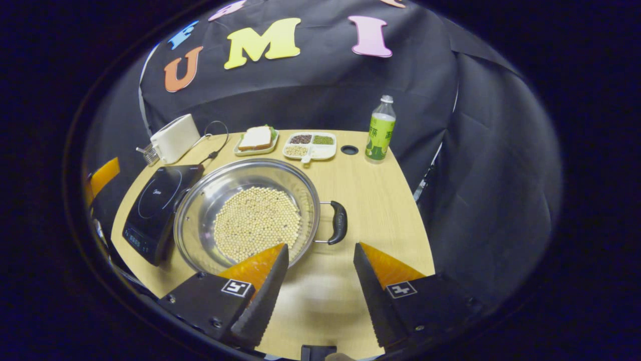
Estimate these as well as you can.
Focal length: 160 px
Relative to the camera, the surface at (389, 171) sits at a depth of 412 millimetres.
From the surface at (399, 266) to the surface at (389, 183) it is 313 millimetres.
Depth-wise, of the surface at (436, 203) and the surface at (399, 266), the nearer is the surface at (399, 266).
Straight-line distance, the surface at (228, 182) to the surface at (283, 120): 490 millimetres.
